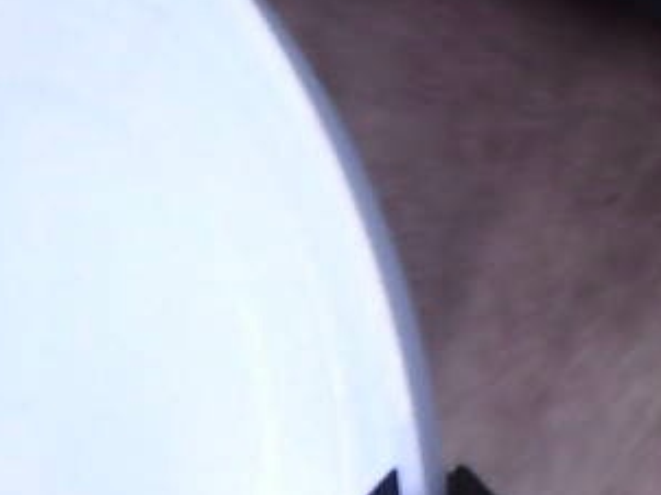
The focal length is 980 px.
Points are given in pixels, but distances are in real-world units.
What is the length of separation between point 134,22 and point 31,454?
8.3 centimetres

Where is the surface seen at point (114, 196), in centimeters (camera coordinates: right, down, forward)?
(-3.6, -0.9, 16.9)

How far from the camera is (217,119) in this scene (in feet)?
0.498

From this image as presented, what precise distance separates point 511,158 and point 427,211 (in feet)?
0.064

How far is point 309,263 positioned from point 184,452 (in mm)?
42

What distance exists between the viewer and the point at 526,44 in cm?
17.7

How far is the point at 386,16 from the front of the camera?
19.3 cm

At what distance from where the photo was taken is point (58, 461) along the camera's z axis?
0.604 ft

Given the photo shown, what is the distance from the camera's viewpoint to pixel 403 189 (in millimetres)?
191

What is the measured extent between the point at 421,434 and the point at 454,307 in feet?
0.279

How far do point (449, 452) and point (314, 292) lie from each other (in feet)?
0.187

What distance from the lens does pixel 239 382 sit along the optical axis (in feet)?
0.515

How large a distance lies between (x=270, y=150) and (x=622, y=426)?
7.7 centimetres

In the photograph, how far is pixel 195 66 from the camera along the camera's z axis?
0.152 meters

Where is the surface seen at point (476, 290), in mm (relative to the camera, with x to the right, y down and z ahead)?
(27, 8, 182)

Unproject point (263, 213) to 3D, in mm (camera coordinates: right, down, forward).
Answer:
(-10, -5, 150)

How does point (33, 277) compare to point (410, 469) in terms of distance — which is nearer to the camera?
point (410, 469)

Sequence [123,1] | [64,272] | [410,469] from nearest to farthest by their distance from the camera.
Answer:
[410,469] < [123,1] < [64,272]

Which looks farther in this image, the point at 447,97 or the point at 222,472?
the point at 447,97

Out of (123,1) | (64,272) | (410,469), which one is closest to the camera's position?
(410,469)

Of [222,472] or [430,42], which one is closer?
[222,472]

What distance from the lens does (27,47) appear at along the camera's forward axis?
6.90 inches

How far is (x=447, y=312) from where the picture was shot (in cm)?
18.6
